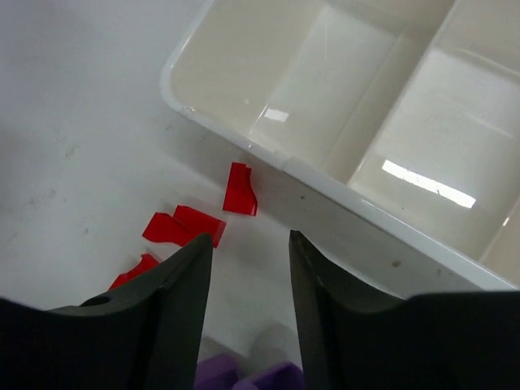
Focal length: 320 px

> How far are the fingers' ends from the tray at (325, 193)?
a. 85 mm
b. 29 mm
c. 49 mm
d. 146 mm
c
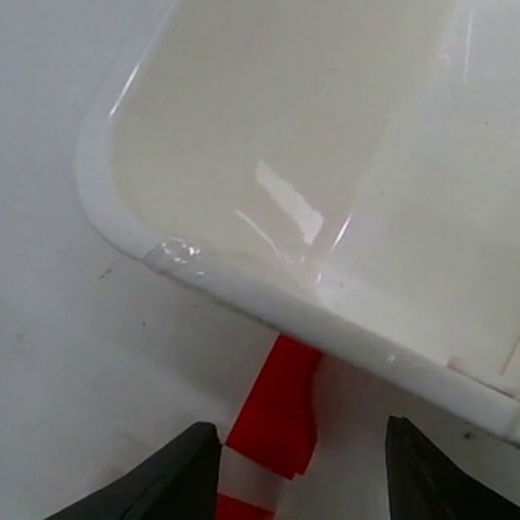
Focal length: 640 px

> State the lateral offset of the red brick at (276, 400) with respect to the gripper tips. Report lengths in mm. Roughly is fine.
7 mm left
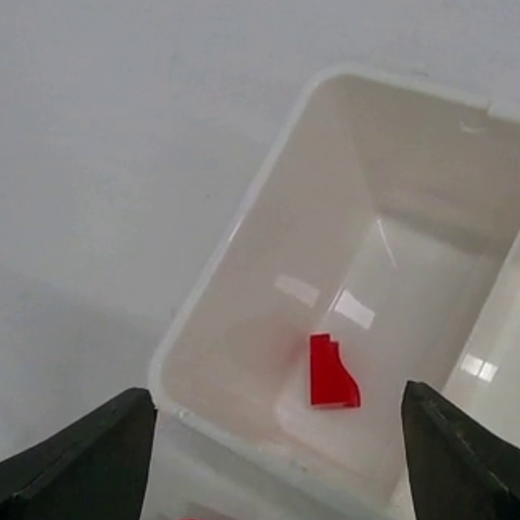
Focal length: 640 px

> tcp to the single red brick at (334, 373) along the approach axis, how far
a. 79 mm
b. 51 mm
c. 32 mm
a
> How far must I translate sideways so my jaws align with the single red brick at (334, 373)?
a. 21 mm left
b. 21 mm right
b
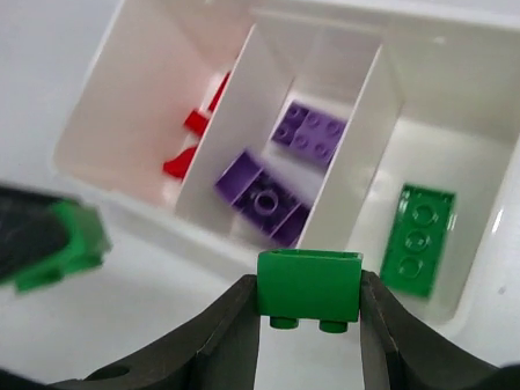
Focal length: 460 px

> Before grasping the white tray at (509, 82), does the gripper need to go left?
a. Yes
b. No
b
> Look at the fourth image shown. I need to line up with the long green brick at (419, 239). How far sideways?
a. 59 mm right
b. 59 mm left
a
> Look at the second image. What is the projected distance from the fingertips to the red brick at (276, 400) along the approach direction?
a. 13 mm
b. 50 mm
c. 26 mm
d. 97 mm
a
